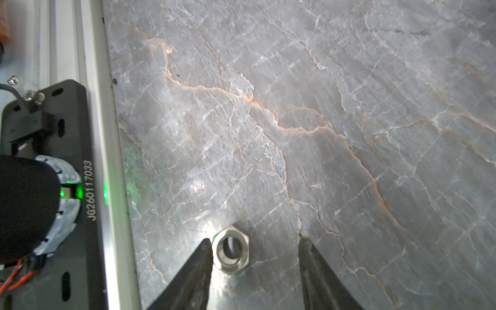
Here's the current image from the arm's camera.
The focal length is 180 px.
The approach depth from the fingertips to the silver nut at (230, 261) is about 1 cm.
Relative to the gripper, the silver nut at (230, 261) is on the left.
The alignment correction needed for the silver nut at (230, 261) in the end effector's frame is 2 cm to the left and 3 cm down.
